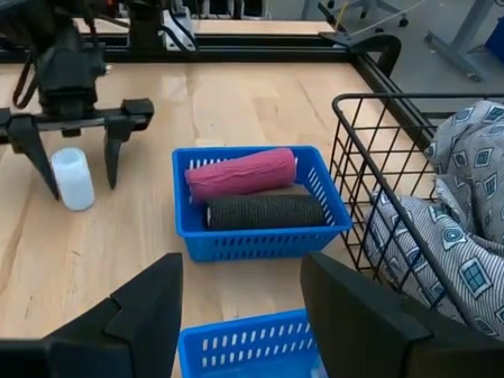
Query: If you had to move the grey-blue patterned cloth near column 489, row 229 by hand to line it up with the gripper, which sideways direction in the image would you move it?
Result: left
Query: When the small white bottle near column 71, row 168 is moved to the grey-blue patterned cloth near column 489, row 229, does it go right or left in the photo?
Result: right
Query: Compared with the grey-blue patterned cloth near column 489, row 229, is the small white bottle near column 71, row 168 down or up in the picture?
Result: up
